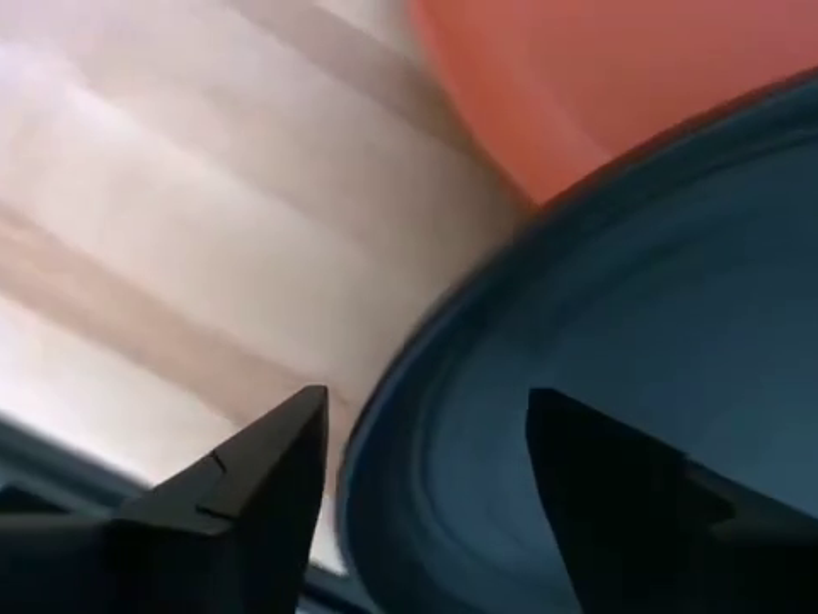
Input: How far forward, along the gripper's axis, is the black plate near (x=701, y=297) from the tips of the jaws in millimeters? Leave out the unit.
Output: 25
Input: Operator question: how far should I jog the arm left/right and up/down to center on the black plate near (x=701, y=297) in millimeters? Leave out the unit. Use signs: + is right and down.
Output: 64, -14
